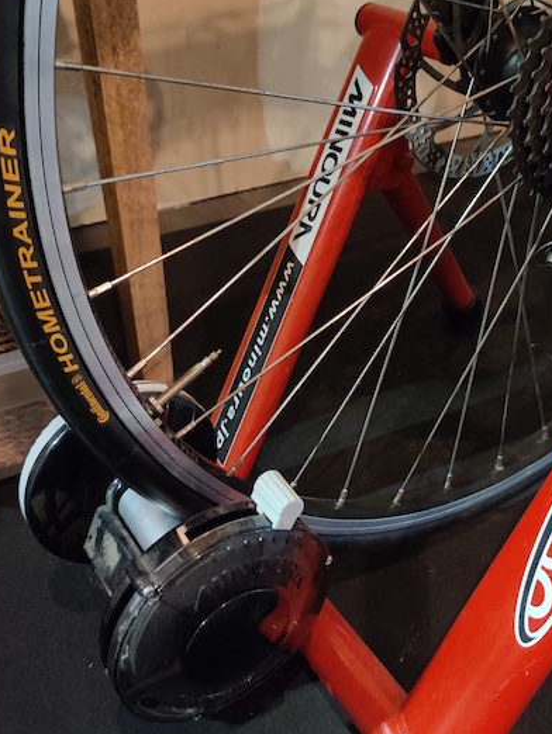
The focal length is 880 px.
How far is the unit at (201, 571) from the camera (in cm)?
50.2
